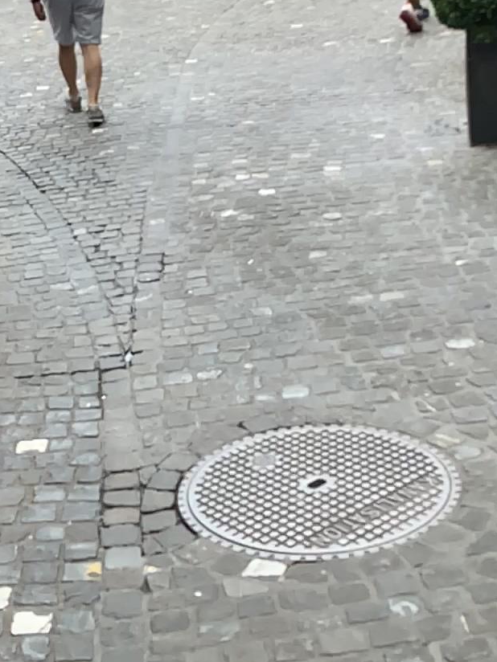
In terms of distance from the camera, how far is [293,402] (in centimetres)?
390

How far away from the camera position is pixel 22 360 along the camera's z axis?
4.39m

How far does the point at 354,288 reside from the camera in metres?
4.73

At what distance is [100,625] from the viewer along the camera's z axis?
2.90 m

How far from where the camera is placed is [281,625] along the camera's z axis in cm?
285

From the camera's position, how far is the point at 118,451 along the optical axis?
371cm

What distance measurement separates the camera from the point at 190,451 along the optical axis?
12.1 feet

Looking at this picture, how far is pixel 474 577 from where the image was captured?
2930mm
